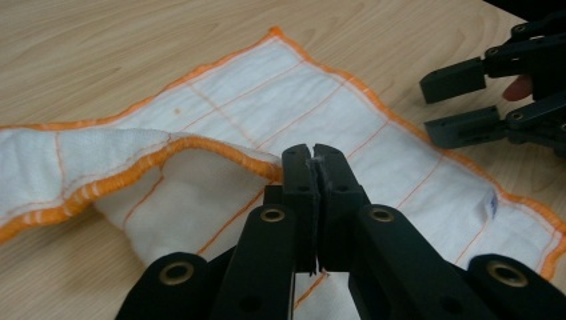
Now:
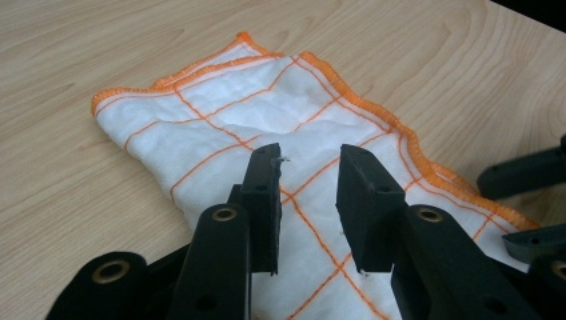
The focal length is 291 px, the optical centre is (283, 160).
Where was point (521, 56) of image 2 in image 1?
hidden
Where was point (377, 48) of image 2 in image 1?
[397, 48]
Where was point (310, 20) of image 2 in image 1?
[334, 20]
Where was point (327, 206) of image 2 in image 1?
hidden
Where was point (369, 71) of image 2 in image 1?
[390, 68]
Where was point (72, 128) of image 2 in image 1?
[121, 107]
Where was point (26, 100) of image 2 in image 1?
[78, 80]
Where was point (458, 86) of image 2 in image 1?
hidden
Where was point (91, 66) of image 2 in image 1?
[135, 52]
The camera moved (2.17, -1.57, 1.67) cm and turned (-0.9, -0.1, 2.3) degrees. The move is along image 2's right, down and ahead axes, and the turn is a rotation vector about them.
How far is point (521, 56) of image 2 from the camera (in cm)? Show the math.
Match in image 1: hidden, so can't triangulate
Depth ≈ 26.8 cm
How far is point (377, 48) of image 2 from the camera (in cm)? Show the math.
Match in image 1: (397, 48)
Lens distortion: small
Without the rotation = (397, 48) rotated by (0.9, 0.1, -2.3) degrees = (394, 38)
Parallax in x = 394 − 377 = 17 px
Pixels from centre = 394 − 283 = 111 px
Depth = (focal length × move right − pixels from centre × move ahead) ÷ parallax = (291 × 2.17 − 111 × 1.67) ÷ 17 = (631.47 − 185.37) ÷ 17 = 446.1 ÷ 17 = 26.2 cm
